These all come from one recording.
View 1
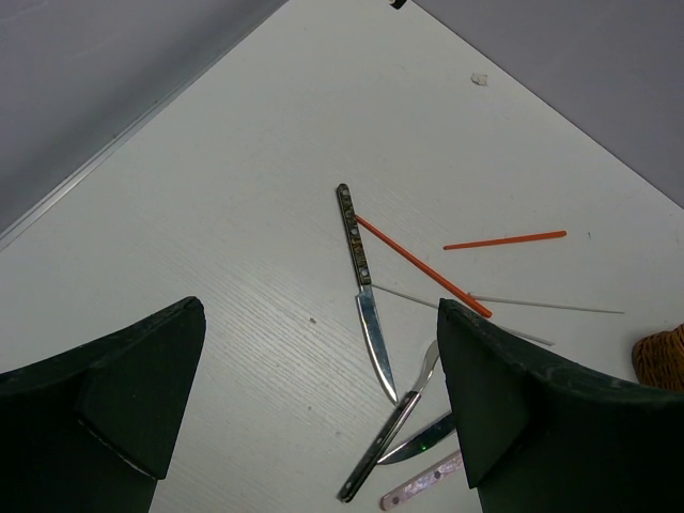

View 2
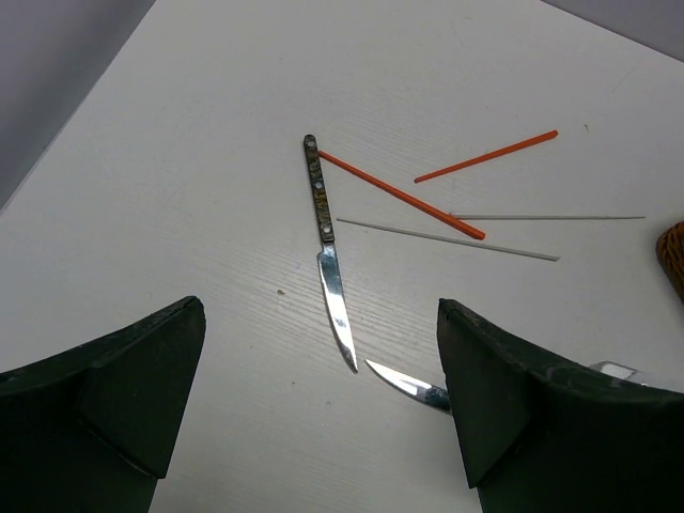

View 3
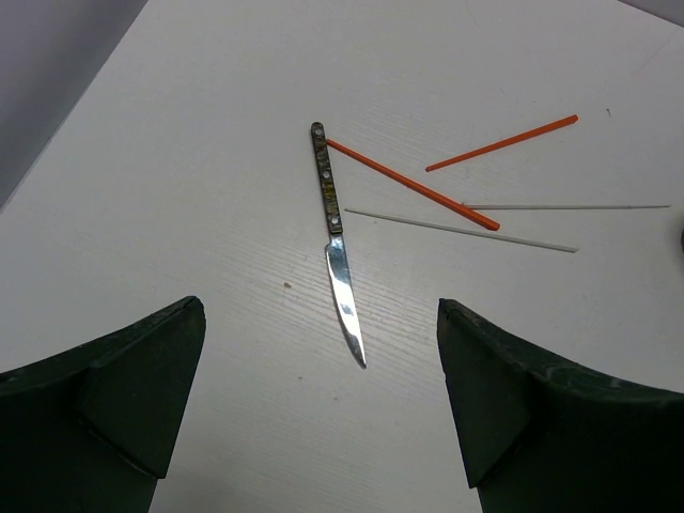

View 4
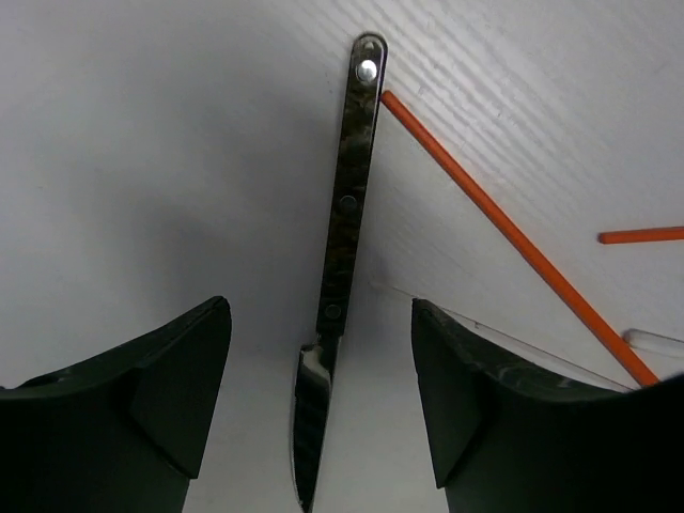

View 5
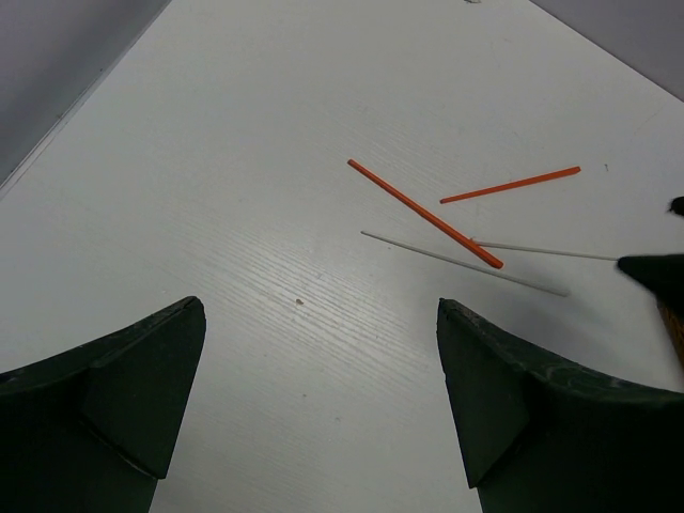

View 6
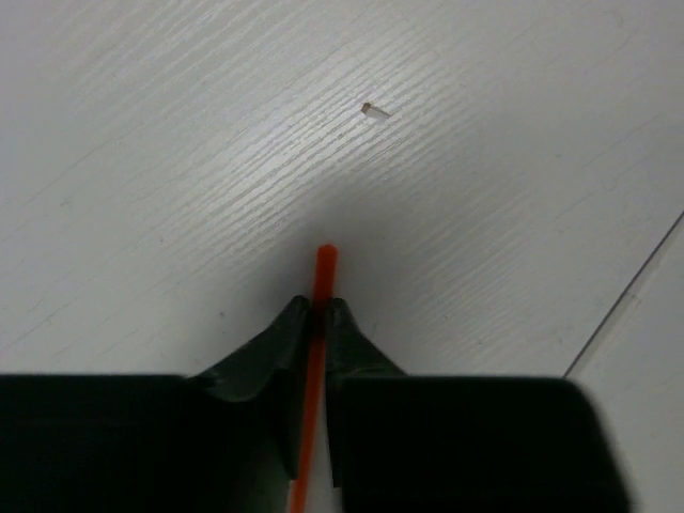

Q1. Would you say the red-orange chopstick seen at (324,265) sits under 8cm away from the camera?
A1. nope

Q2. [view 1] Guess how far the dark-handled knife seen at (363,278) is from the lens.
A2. Its depth is about 43.1cm.

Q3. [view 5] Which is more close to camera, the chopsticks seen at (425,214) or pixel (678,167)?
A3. It's the chopsticks seen at (425,214).

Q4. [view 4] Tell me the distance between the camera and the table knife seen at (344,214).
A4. The camera is 16.2cm from the table knife seen at (344,214).

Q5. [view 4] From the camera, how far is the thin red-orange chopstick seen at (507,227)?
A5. That's 16.7cm.

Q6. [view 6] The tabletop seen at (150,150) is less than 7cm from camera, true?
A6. nope

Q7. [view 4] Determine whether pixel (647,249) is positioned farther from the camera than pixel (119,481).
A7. yep

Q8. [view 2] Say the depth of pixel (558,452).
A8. 6.8cm from the camera.

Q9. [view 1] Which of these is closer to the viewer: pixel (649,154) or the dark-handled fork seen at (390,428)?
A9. The nearer one is the dark-handled fork seen at (390,428).

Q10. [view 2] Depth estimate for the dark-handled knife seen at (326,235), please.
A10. It's about 39.6cm away.

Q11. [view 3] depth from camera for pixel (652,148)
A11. 45.9cm or so.

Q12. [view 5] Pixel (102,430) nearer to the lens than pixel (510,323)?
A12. yep

